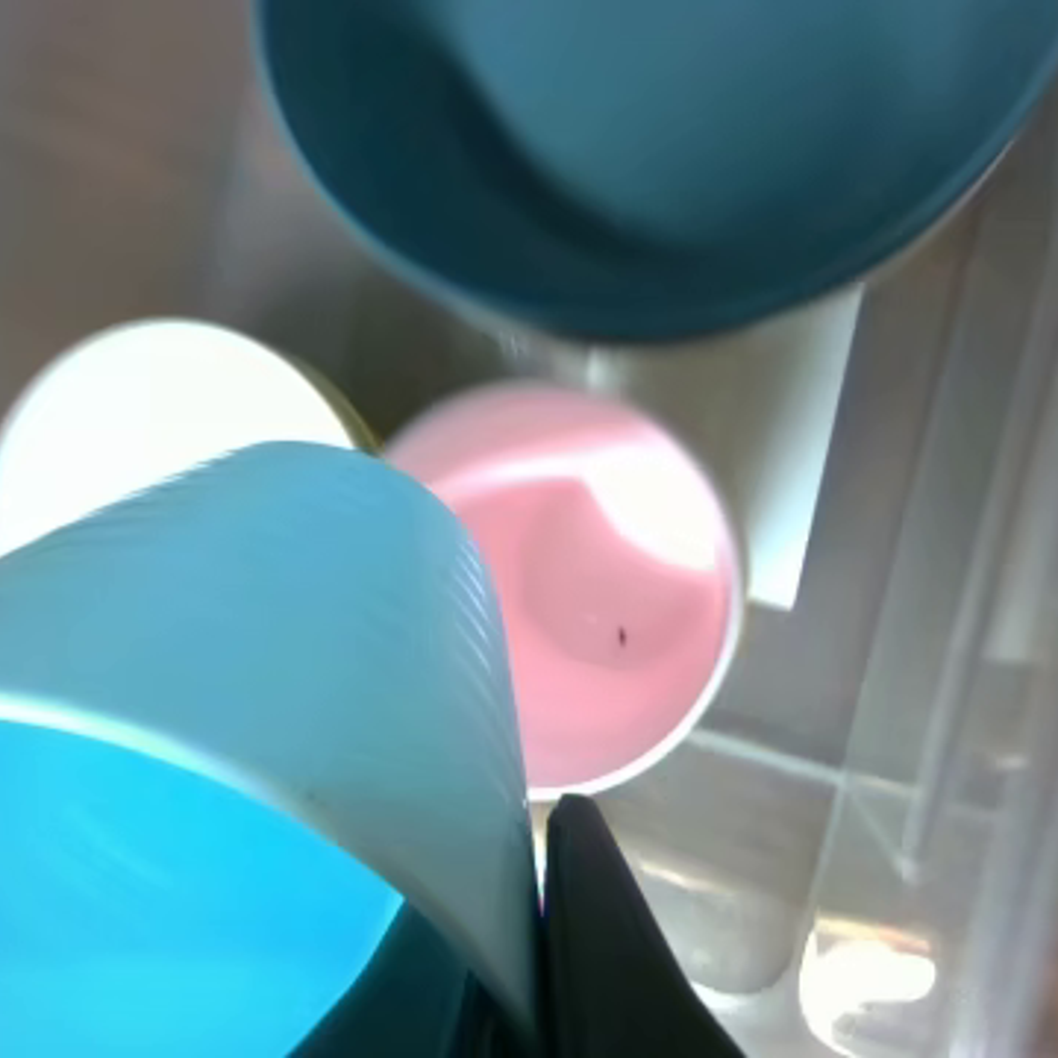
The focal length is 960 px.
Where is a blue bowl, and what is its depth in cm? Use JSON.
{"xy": [627, 166], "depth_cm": 23.3}
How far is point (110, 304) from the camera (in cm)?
33.3
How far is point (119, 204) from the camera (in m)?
0.332
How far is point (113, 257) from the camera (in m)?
0.333
